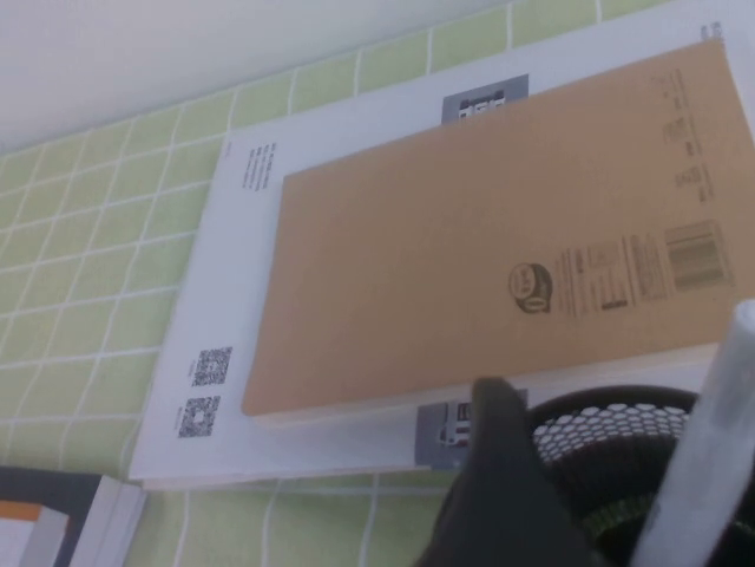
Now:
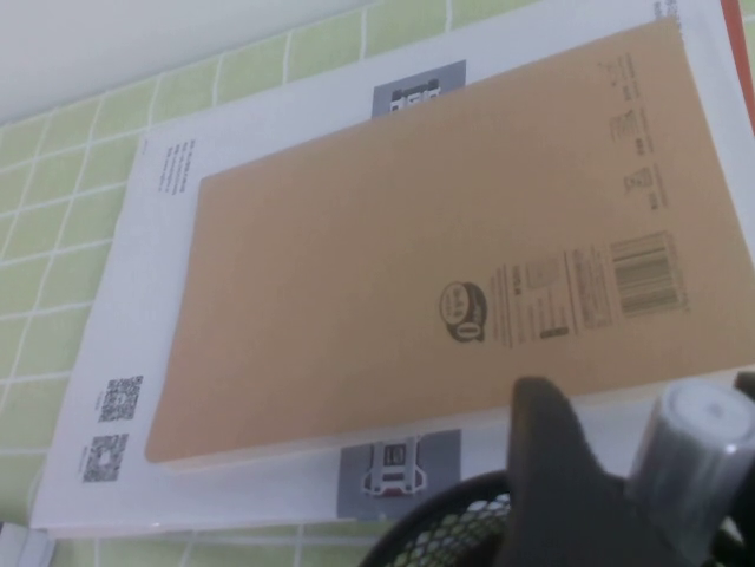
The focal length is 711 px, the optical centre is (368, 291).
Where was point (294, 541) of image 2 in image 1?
[370, 491]
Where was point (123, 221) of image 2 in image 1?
[207, 214]
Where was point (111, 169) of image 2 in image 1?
[193, 170]
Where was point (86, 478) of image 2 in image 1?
[182, 434]
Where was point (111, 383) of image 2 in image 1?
[202, 353]
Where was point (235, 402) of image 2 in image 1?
[321, 366]
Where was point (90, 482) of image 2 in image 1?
[185, 437]
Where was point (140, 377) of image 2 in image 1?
[230, 348]
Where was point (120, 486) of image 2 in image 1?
[214, 440]
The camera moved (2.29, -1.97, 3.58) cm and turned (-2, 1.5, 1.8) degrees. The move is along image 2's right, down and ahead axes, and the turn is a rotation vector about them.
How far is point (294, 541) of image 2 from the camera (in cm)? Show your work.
Match in image 1: (370, 491)
Lens distortion: small
With the camera's turn undone = (370, 491) rotated by (2, -1.5, -1.8) degrees = (357, 465)
Shift in y = 465 − 541 = -76 px
Pixels from centre = 465 − 291 = 174 px
Depth = (focal length × move down − pixels from centre × move ahead) / shift = (711 × (-1.97) − 174 × 3.58) / (-76) = (-1400.67 − 622.92) / (-76) = -2023.59 / (-76) = 26.6 cm
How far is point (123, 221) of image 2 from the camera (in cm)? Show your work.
Match in image 1: (207, 214)
Lens distortion: small
With the camera's turn undone = (207, 214) rotated by (2, -1.5, -1.8) degrees = (184, 194)
Shift in x = 184 − 123 = 61 px
Pixels from centre = 184 − 368 = -184 px
Depth = (focal length × move right − pixels from centre × move ahead) / shift = (711 × 2.29 − (-184) × 3.58) / 61 = (1628.19 − (-658.72)) / 61 = 2286.91 / 61 = 37.5 cm
